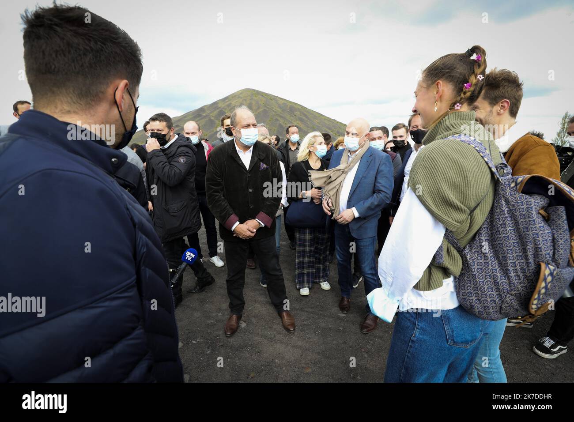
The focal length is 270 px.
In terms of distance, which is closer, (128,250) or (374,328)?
(128,250)

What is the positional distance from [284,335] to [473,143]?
9.72 ft

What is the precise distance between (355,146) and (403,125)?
2586 mm

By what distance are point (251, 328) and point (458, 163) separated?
10.3ft

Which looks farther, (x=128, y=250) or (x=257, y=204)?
(x=257, y=204)

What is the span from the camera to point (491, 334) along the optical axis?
1777 mm

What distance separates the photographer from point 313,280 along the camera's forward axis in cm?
461

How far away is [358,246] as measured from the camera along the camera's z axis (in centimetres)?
352

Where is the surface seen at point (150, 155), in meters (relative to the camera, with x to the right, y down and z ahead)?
(-1.85, -0.75, 3.70)

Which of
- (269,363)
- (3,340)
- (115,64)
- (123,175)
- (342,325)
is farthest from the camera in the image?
(342,325)

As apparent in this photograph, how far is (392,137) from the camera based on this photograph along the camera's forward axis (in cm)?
551

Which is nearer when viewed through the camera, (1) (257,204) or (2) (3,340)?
(2) (3,340)

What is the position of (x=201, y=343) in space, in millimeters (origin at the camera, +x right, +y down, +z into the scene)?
(-1026, 1588, 3264)

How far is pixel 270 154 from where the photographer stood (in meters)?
3.43

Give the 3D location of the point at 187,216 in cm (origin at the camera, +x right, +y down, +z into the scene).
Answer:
(-144, 7, 392)

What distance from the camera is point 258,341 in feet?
10.7

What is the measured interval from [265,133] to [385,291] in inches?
190

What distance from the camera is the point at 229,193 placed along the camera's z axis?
3.33 m

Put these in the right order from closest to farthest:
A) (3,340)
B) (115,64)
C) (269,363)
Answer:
1. (3,340)
2. (115,64)
3. (269,363)

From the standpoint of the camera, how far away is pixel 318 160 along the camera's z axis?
4.29 m

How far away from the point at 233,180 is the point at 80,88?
2.28 metres

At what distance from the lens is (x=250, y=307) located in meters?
3.98

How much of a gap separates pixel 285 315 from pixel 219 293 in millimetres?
1342
